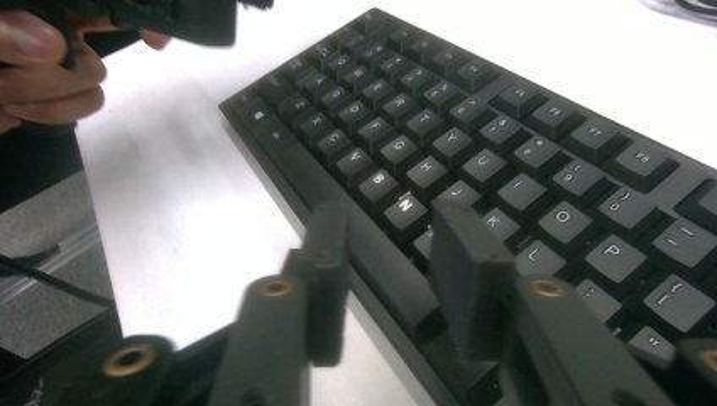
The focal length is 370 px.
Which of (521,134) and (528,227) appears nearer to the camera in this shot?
(528,227)

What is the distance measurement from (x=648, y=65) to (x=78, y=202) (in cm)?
150.6

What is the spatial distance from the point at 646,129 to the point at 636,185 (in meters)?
0.06

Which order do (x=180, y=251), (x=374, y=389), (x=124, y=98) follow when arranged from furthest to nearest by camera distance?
(x=124, y=98) → (x=180, y=251) → (x=374, y=389)

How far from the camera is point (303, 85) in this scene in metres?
0.22

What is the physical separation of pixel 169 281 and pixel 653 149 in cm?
21.5

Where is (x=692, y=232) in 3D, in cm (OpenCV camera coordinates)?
(10.6, 0.9, 11.6)

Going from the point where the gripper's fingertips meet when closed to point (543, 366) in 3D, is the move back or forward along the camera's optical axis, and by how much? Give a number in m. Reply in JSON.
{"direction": "back", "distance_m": 0.058}

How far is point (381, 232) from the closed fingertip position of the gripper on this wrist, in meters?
0.04

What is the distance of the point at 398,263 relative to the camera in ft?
0.45

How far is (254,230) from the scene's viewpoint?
186mm

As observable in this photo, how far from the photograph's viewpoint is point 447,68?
193 mm

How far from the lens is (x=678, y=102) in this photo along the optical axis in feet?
0.57

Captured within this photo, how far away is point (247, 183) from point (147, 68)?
7.59 inches

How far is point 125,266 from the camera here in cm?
19.1

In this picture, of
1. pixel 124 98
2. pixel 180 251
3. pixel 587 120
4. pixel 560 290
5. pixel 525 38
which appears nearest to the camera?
pixel 560 290

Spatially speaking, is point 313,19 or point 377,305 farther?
point 313,19

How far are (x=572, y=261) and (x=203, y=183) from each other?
0.19m

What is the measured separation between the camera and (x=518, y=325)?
0.211 feet

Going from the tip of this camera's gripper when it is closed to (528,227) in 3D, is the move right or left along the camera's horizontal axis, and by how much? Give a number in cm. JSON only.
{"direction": "right", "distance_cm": 5.4}

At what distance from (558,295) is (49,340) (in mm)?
1290

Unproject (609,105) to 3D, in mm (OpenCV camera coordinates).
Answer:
(126, -49, 182)

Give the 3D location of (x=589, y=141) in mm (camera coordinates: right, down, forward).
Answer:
(91, -24, 144)

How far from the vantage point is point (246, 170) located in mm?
213

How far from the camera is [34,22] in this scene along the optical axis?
156mm

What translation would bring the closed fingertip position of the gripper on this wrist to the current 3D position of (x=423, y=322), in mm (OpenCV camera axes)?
(13, 33, 10)
